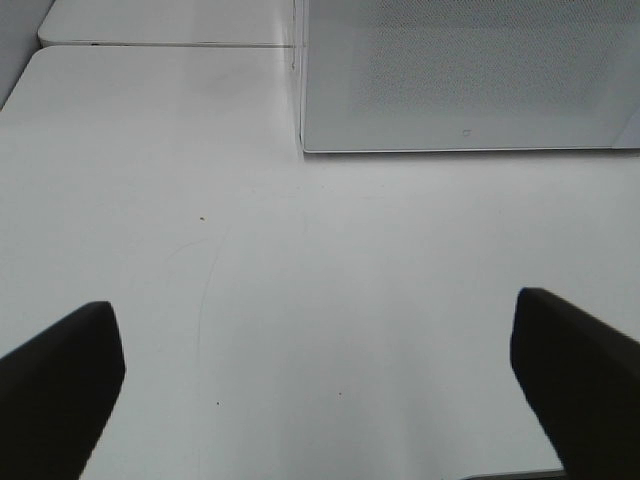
Prompt: Depth to the point at <564, 448>, please.
Response: 4.0 inches

Prompt: Tell me the distance between the camera and the point at <490, 458>.
Response: 13.5 inches

Prompt: How distant is the point at <365, 44> from the point at <564, 448>?
Response: 15.8 inches

Prompt: I want to know how far the point at <78, 227> is from the camera.
Response: 18.8 inches

